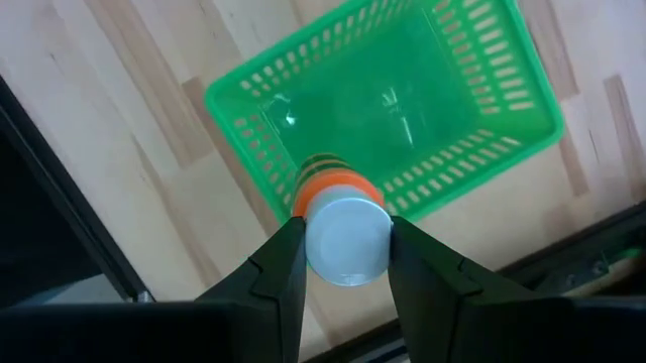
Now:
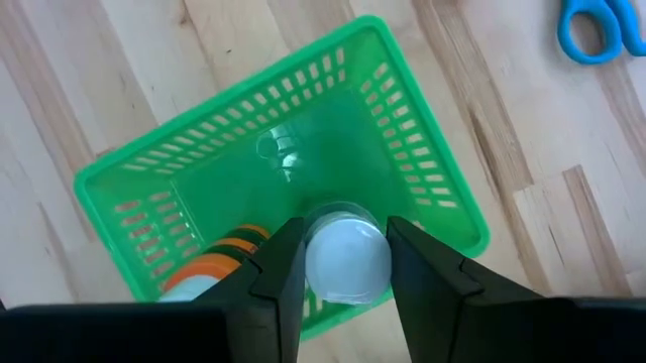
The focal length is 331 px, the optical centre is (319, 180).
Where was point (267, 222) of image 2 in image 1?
[345, 142]
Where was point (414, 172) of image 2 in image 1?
[485, 83]
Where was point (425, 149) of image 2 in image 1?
[507, 56]
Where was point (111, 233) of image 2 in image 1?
[240, 142]
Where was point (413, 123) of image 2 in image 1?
[495, 34]
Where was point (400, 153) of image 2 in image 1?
[471, 67]
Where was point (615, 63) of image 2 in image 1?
out of view
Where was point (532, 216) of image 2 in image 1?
[575, 122]
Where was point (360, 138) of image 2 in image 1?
[430, 57]
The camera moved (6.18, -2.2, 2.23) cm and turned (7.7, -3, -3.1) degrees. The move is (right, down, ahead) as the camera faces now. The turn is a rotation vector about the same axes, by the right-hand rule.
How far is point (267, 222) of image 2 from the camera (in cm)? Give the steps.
In image 1: (345, 142)
Lens distortion: small
With the camera's turn undone = (345, 142) rotated by (-7.7, 3, 3.1) degrees = (363, 188)
Disparity in x = 363 - 267 = 96 px
Pixels from centre = 363 - 319 = 44 px
Depth = (focal length × move right - pixels from centre × move ahead) / disparity = (331 × 6.18 - 44 × 2.23) / 96 = (2045.58 - 98.12) / 96 = 1947.46 / 96 = 20.3 cm
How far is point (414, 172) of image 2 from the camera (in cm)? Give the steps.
In image 1: (485, 83)
Lens distortion: small
With the camera's turn undone = (485, 83) rotated by (-7.7, 3, 3.1) degrees = (506, 137)
Disparity in x = 506 - 414 = 92 px
Pixels from centre = 506 - 319 = 187 px
Depth = (focal length × move right - pixels from centre × move ahead) / disparity = (331 × 6.18 - 187 × 2.23) / 92 = (2045.58 - 417.01) / 92 = 1628.57 / 92 = 17.7 cm
